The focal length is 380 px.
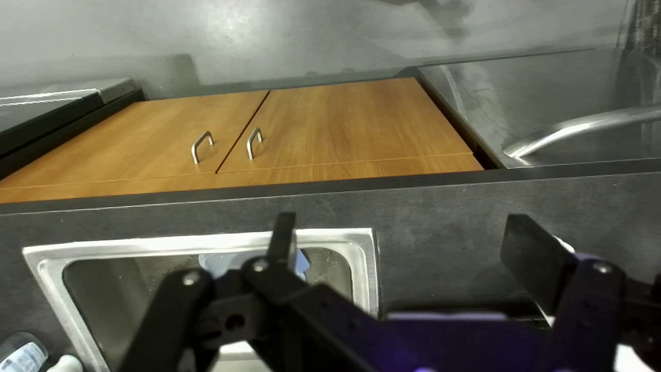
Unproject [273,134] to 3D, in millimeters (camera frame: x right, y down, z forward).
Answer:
(-128, -114, 839)

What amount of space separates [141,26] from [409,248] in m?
1.178

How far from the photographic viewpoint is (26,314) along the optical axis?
0.648m

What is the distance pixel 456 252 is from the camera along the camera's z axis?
1.844 feet

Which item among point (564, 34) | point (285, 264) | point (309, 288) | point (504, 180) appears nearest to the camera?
point (309, 288)

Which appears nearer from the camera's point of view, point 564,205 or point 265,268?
point 265,268

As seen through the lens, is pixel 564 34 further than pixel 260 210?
Yes

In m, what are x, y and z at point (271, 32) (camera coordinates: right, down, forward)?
(-0.197, -0.506, 1.248)

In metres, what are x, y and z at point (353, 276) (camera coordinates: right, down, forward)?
(0.035, 0.140, 0.584)

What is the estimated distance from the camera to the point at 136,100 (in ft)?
4.251

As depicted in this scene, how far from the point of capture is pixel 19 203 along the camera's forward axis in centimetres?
58.1

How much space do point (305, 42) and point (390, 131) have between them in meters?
0.638

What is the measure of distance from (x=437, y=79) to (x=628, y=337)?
3.300 feet

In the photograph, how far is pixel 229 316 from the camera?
0.362ft

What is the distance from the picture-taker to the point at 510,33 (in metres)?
1.233

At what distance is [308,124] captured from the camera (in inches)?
34.88

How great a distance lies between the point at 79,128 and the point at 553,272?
1.156 metres

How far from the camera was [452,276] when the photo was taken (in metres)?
0.583

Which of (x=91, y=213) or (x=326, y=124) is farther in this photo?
(x=326, y=124)

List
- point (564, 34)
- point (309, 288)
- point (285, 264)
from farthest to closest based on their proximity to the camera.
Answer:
point (564, 34) > point (285, 264) > point (309, 288)

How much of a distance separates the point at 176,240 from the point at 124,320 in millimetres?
348

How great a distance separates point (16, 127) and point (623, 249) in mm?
1151

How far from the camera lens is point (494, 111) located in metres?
0.743
